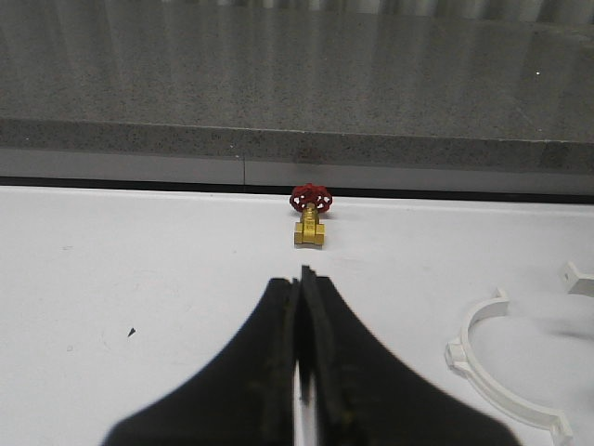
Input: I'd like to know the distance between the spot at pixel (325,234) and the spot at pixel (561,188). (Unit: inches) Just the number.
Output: 12.9
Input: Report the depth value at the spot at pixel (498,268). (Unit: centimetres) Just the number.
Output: 50.8
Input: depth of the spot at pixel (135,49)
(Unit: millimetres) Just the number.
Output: 770
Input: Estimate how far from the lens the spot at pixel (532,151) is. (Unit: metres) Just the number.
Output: 0.563
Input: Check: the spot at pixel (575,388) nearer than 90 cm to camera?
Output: yes
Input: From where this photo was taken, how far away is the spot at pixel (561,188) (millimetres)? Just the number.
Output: 608
